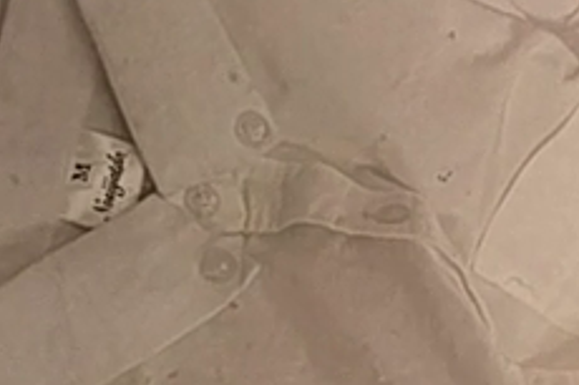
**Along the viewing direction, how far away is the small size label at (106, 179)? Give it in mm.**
~288 millimeters

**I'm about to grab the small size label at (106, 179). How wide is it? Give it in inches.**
~1.0 inches

